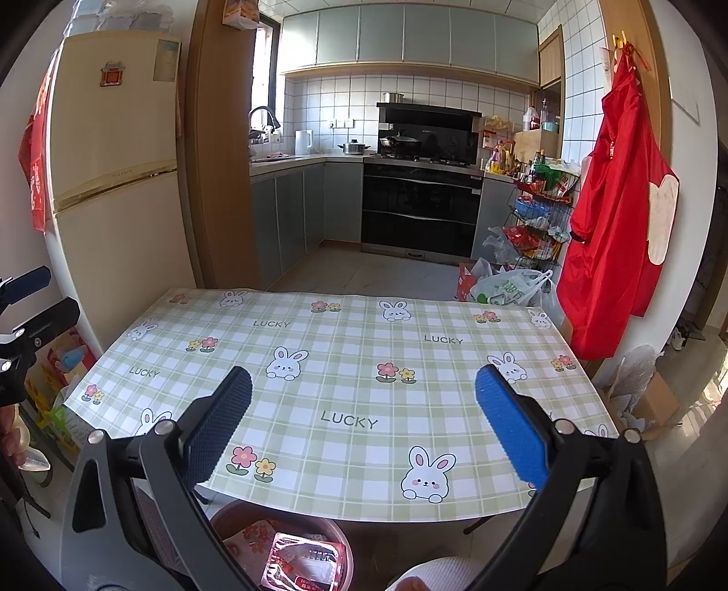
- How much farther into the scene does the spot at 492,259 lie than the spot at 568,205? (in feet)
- 1.8 ft more distance.
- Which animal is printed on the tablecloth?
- A white rabbit.
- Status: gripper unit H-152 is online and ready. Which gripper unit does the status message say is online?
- The status message says unit H-152 is online.
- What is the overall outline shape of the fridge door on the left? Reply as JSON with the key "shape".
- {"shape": "rectangular"}
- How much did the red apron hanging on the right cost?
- Can't tell from the photo.
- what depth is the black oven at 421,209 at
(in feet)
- Estimated at 6.7 ft.
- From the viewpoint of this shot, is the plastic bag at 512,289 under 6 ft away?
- yes
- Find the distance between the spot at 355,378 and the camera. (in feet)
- Its depth is about 1.7 ft.
